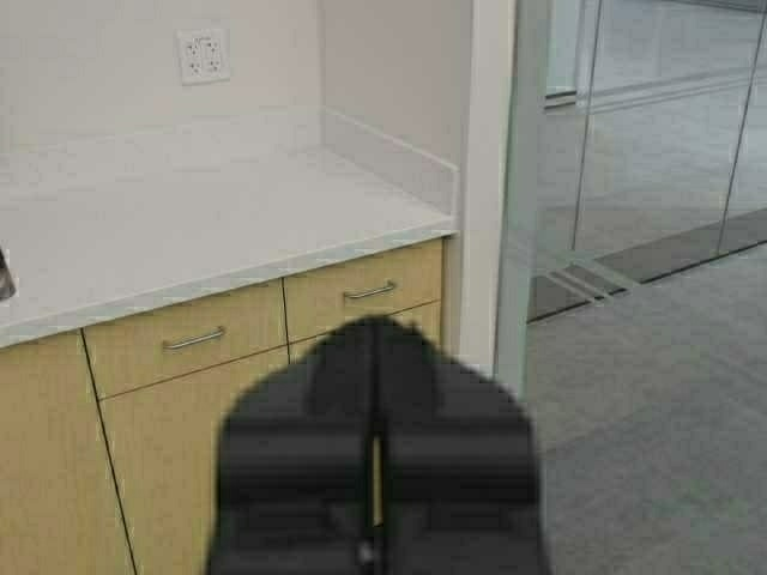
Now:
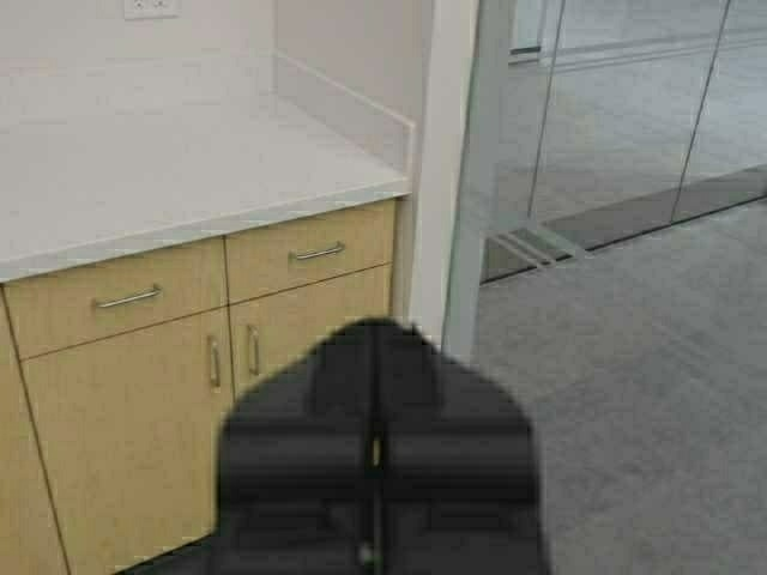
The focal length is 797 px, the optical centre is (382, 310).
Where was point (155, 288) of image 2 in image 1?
[220, 328]
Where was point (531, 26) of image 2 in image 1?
[565, 73]
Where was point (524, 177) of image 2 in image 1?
[564, 216]
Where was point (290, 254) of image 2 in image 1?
[344, 294]
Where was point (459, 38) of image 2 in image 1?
[500, 86]
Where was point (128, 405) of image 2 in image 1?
[197, 442]
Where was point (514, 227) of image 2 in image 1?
[566, 264]
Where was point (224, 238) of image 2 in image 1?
[282, 279]
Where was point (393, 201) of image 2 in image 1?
[440, 240]
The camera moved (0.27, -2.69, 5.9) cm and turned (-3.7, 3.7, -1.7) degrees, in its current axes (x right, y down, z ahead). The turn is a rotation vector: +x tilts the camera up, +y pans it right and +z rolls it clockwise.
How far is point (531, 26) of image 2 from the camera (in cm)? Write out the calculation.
Match in image 1: (565, 73)
Lens distortion: small
With the camera's turn undone = (565, 73) rotated by (3.7, -3.7, 1.7) degrees = (523, 24)
Parallax in x = 523 - 531 = -8 px, too small to triangulate
Depth by eye ≈ 127.4 cm
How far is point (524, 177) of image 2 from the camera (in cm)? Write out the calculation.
Match in image 1: (564, 216)
Lens distortion: small
With the camera's turn undone = (564, 216) rotated by (3.7, -3.7, 1.7) degrees = (515, 170)
Parallax in x = 515 - 524 = -9 px, too small to triangulate
Depth by eye ≈ 136.8 cm
